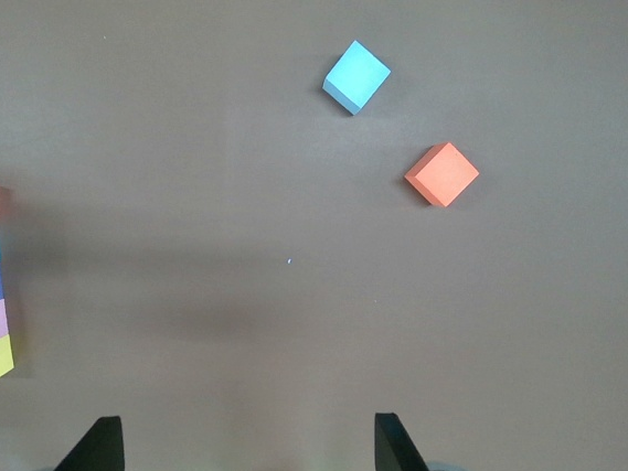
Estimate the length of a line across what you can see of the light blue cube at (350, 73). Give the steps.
Actual span: about 5.9 cm
Endpoints: (337, 63), (373, 92)
Span in pixels = sqrt((373 - 337)^2 + (92 - 63)^2) = 46 px
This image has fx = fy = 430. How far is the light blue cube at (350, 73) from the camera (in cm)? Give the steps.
Distance from the camera = focal length * actual span / span in pixels = 430 * 5.9 / 46 = 55.2 cm
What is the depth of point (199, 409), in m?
0.704
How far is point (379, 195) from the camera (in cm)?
62.6
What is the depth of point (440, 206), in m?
0.628
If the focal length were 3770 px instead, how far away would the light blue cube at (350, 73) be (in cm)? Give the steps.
Distance from the camera = focal length * actual span / span in pixels = 3770 * 5.9 / 46 = 483.5 cm
